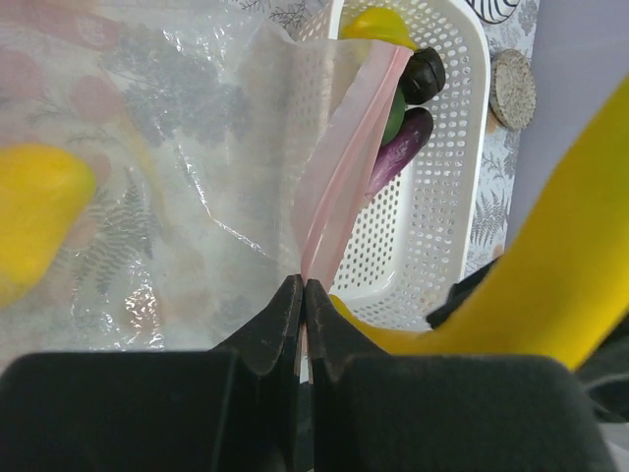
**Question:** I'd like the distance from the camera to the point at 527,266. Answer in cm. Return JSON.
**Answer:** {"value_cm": 10.2}

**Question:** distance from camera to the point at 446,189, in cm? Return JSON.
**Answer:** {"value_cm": 46.4}

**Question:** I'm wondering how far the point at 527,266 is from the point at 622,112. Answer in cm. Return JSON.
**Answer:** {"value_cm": 4.1}

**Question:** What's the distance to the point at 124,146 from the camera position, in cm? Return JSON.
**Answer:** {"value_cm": 29.2}

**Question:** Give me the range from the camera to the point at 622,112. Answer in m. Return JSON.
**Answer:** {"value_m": 0.086}

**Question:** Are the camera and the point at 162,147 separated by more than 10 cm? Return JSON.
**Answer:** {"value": true}

